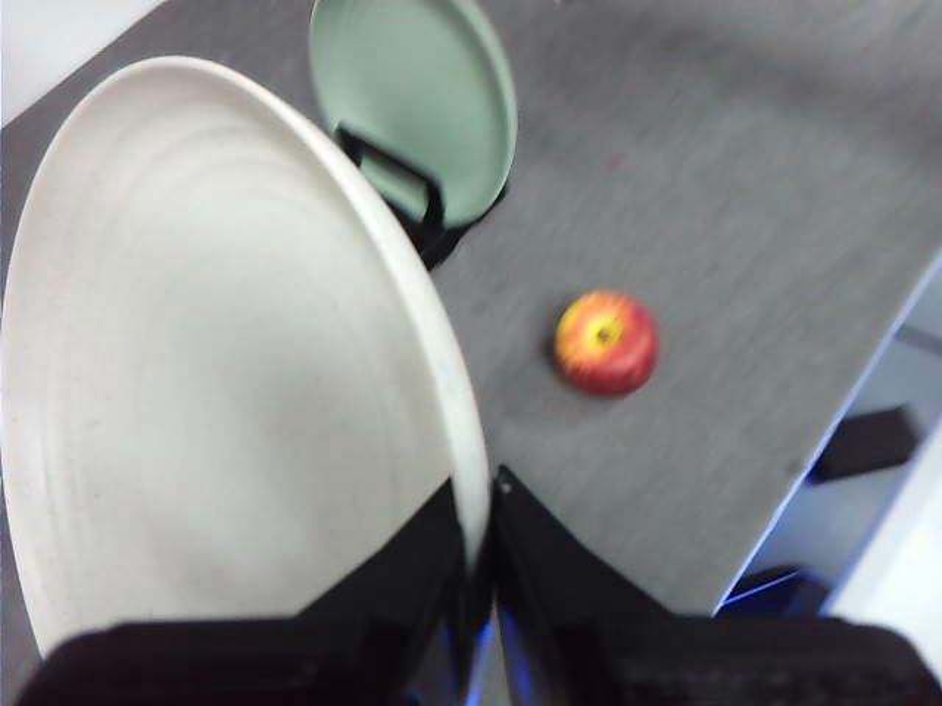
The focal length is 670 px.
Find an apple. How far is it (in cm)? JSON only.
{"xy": [607, 331], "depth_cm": 48.2}
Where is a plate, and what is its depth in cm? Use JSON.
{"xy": [409, 72], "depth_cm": 51.7}
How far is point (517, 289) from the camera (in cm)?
54.6
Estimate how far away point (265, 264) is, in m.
0.164
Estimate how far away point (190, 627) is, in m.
0.057
